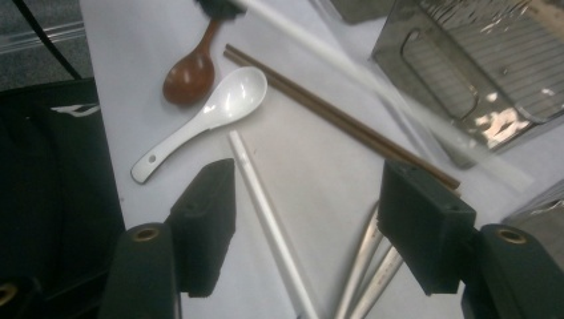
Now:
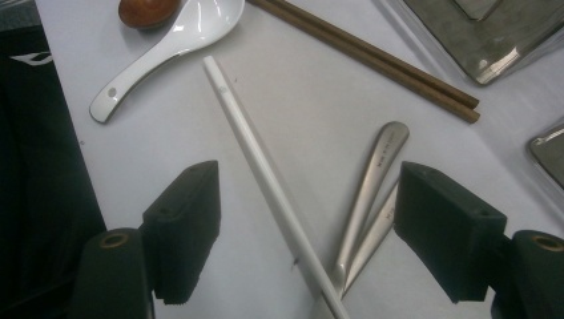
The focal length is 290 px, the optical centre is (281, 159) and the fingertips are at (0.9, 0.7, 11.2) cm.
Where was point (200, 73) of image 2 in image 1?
[225, 144]
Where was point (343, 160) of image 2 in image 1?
[343, 227]
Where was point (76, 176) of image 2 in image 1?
[112, 220]
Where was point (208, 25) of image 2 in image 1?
[235, 105]
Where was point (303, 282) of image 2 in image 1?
out of view
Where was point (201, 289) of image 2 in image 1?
out of view
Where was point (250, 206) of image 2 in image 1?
[261, 264]
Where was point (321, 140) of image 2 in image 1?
[325, 209]
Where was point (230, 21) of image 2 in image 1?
[254, 103]
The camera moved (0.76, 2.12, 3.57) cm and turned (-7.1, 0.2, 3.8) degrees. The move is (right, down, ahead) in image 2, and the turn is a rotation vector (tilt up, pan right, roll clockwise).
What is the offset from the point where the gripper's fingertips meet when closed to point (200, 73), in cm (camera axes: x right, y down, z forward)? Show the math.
Same point in image 1: (225, 144)
Lens distortion: small
Without the rotation = (225, 144) rotated by (7.1, -0.2, -3.8) degrees = (221, 111)
Disparity in y = 111 − 73 = 38 px
Pixels from centre = 111 − 159 = -48 px
Depth = (focal length × move down − pixels from centre × move ahead) / disparity = (290 × 2.12 − (-48) × 3.57) / 38 = (614.8 − (-171.36)) / 38 = 786.16 / 38 = 20.7 cm
Right of the camera = (x − centre x) × depth / focal length = (200 − 281) × 20.7 / 290 = -5.8 cm
Down from the camera = (y − centre y) × depth / focal length = (73 − 159) × 20.7 / 290 = -6.1 cm
Offset = (right, down, depth) − fingertips = (-5.8, -6.1, 20.7) − (0.9, 0.7, 11.2) = (-6.7, -6.8, 9.5) cm
Between the fingers? no
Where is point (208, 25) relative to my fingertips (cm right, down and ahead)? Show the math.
Same point in image 1: (235, 105)
Lens distortion: small
Without the rotation = (235, 105) rotated by (7.1, -0.2, -3.8) degrees = (228, 70)
Disparity in y = 70 − 25 = 45 px
Pixels from centre = 70 − 159 = -89 px
Depth = (focal length × move down − pixels from centre × move ahead) / disparity = (290 × 2.12 − (-89) × 3.57) / 45 = (614.8 − (-317.73)) / 45 = 932.53 / 45 = 20.7 cm
Right of the camera = (x − centre x) × depth / focal length = (208 − 281) × 20.7 / 290 = -5.2 cm
Down from the camera = (y − centre y) × depth / focal length = (25 − 159) × 20.7 / 290 = -9.6 cm
Offset = (right, down, depth) − fingertips = (-5.2, -9.6, 20.7) − (0.9, 0.7, 11.2) = (-6.1, -10.3, 9.5) cm
Between the fingers? no
